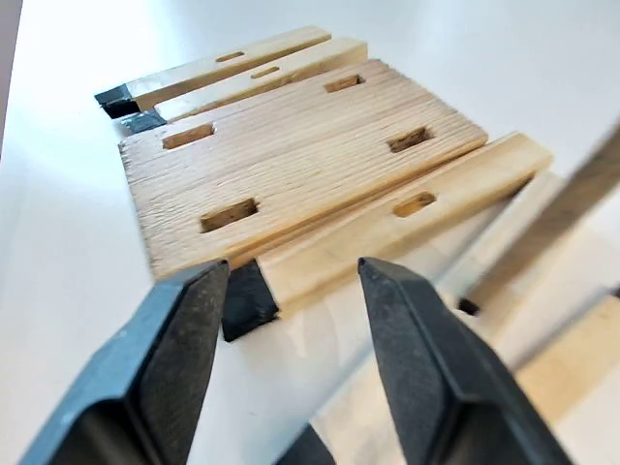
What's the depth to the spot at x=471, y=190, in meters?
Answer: The camera is 0.157 m from the spot at x=471, y=190.
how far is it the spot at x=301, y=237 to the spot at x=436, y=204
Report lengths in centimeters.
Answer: Just about 7.3 cm.
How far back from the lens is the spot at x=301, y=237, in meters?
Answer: 0.150 m.
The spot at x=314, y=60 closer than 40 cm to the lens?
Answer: yes
